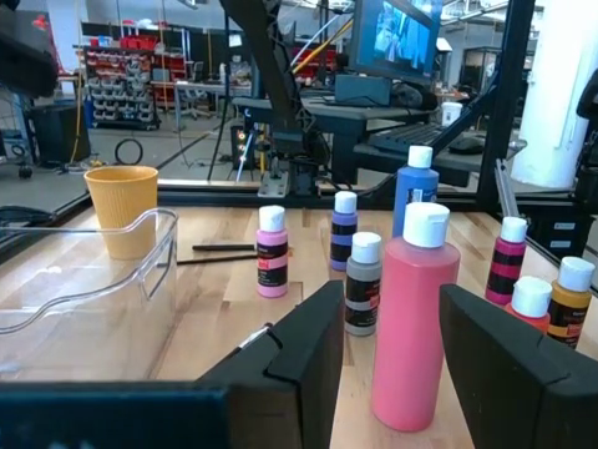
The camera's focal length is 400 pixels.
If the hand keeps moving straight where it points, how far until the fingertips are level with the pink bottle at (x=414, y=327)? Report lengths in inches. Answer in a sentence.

Ignoring sideways offset, the pink bottle at (x=414, y=327) is ahead of the fingertips along the tool axis by 5.3in.

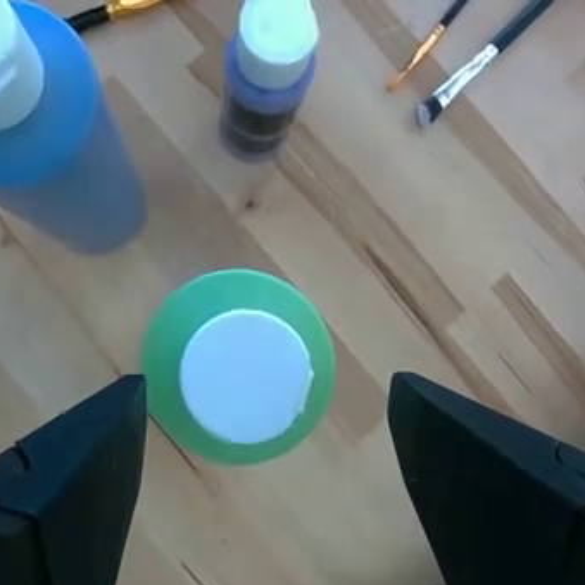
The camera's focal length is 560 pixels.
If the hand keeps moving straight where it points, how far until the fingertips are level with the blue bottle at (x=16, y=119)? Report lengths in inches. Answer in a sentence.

Ignoring sideways offset, the blue bottle at (x=16, y=119) is ahead of the fingertips along the tool axis by 1.7in.

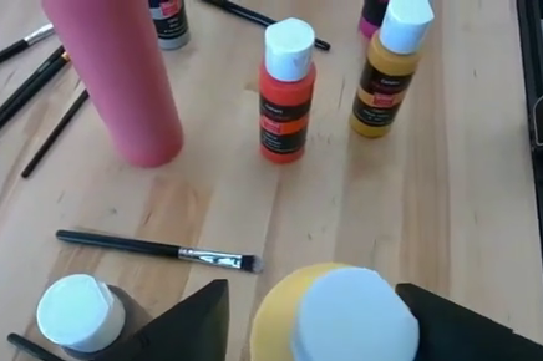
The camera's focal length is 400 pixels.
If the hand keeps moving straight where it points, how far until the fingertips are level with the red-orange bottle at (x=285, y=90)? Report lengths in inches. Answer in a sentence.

Ignoring sideways offset, the red-orange bottle at (x=285, y=90) is ahead of the fingertips along the tool axis by 5.8in.

